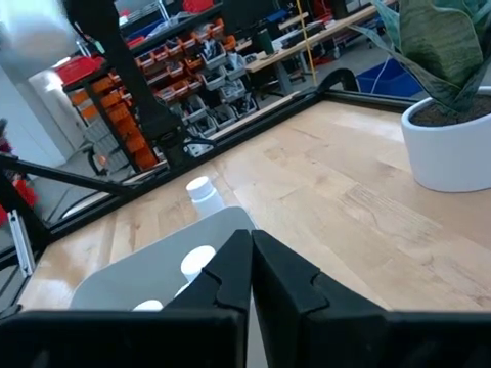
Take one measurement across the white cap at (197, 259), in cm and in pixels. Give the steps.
Real span ≈ 3.6 cm
Opposite edges: (183, 274), (211, 246)
Span in pixels = √((211 − 183)² + (274 − 246)²) = 40 px
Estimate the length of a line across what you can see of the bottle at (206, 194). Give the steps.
Real span ≈ 3.8 cm
Opposite edges: (192, 202), (216, 190)
Span in pixels = √((216 − 192)² + (202 − 190)²) = 27 px
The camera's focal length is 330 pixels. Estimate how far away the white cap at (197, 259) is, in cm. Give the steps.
Depth = focal length × real span ÷ span in pixels = 330 × 3.6 ÷ 40 = 29.7 cm
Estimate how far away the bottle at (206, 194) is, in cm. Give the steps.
Depth = focal length × real span ÷ span in pixels = 330 × 3.8 ÷ 27 = 46.4 cm
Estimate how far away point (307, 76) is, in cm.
325.0
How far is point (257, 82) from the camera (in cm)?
314.2
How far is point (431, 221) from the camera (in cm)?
31.6
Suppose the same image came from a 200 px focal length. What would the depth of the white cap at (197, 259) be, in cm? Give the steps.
Depth = focal length × real span ÷ span in pixels = 200 × 3.6 ÷ 40 = 18.0 cm
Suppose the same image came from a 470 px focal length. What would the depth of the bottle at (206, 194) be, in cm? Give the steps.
Depth = focal length × real span ÷ span in pixels = 470 × 3.8 ÷ 27 = 66.1 cm
